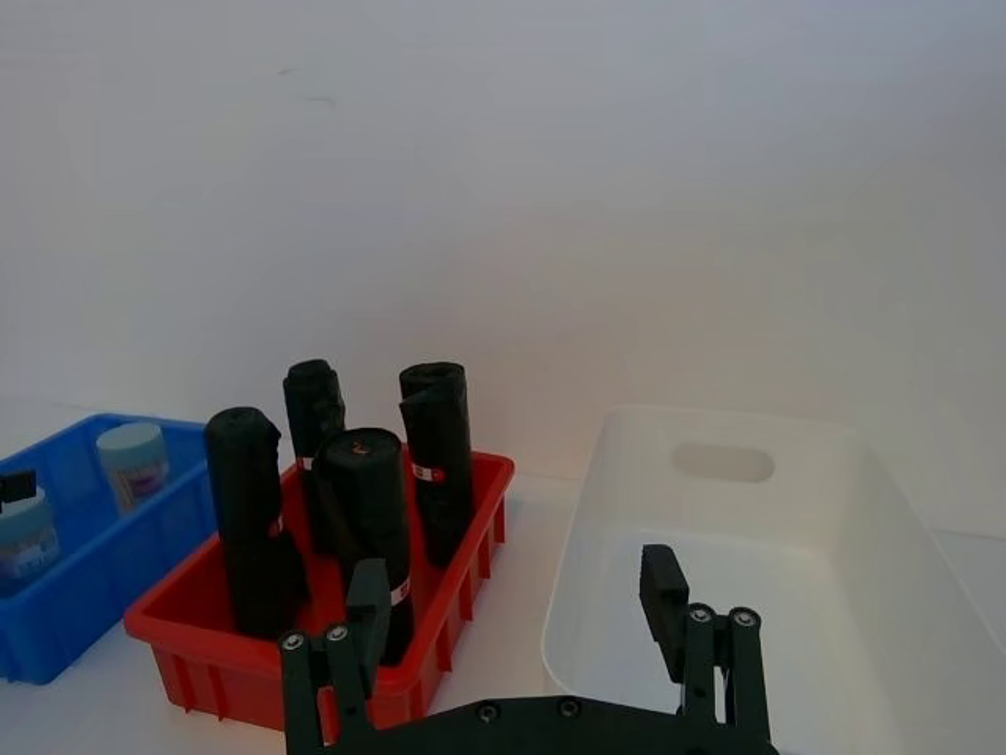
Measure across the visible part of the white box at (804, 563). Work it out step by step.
Physical size ≈ 20.6 cm
Opposite edges: (770, 709), (837, 427)
Size in the image = √((837 − 770)² + (709 − 427)²) = 290 px
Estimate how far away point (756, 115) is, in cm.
45.5
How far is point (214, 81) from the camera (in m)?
0.566
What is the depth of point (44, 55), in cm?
60.3
